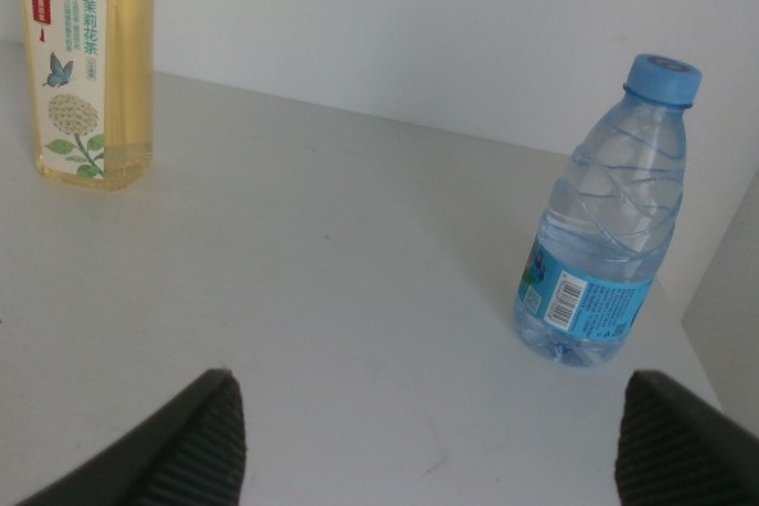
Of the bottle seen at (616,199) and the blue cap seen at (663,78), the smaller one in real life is the blue cap.
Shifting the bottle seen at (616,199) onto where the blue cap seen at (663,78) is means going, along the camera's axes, 1.3 cm right, 5.4 cm up and 2.7 cm back.
